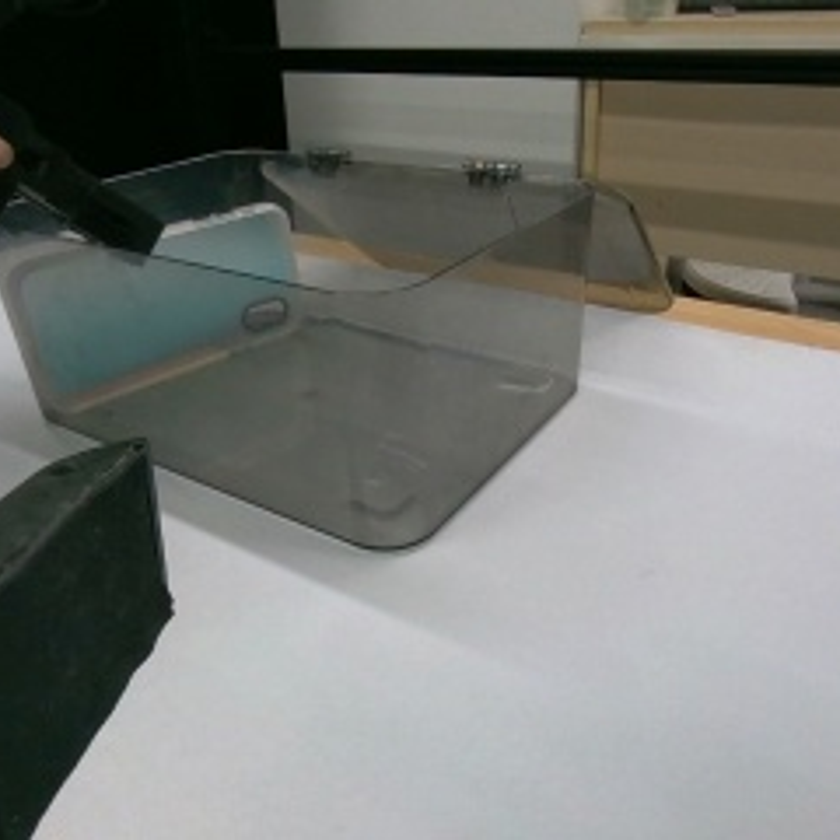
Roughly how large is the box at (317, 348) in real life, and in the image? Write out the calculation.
True size ≈ 24.9 cm
Endpoints: (16, 327), (575, 367)
Size in the image = √((575 − 16)² + (367 − 327)²) = 560 px
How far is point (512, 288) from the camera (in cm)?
27.9
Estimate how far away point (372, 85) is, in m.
1.62
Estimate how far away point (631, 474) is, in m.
0.31
